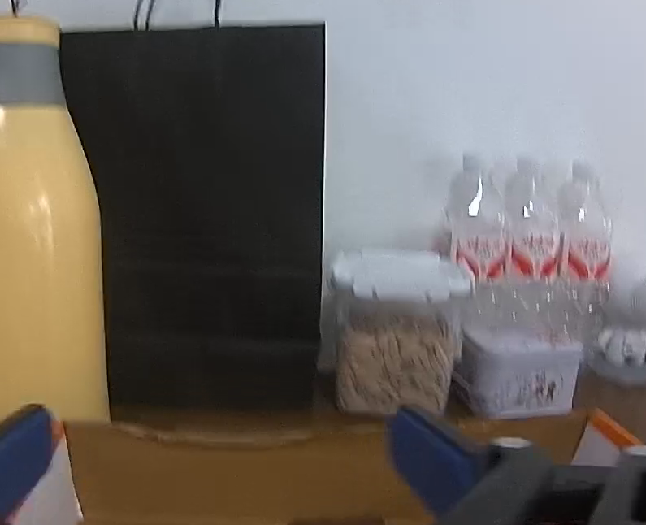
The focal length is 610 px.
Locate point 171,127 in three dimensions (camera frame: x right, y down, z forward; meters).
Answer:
(-0.123, -0.111, 0.481)

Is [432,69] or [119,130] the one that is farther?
[432,69]

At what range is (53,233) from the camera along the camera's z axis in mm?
361

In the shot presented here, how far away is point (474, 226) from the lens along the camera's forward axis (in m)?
0.594

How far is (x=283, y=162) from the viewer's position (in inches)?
19.00

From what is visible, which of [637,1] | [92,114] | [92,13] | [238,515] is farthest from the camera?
[637,1]

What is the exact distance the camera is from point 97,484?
12.54 inches

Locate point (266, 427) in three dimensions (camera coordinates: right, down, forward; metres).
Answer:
(-0.044, 0.136, 0.490)

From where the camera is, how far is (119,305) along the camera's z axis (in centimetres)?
49.7

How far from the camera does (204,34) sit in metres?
0.470

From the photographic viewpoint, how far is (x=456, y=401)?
1.805 ft

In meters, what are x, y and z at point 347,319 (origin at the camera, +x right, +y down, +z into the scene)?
(0.021, 0.047, 0.504)

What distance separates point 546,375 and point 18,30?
1.667ft

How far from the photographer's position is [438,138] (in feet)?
2.005

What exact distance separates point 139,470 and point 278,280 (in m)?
0.218

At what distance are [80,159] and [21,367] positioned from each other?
14.8cm

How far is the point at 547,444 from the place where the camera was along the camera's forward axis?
356 millimetres

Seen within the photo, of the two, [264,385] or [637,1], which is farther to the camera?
[637,1]

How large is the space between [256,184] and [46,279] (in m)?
0.191

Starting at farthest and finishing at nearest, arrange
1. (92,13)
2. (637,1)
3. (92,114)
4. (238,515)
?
(637,1), (92,13), (92,114), (238,515)

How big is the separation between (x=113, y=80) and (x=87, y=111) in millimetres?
35

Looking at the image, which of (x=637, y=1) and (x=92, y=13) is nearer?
(x=92, y=13)

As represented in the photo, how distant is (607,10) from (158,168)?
52.9cm
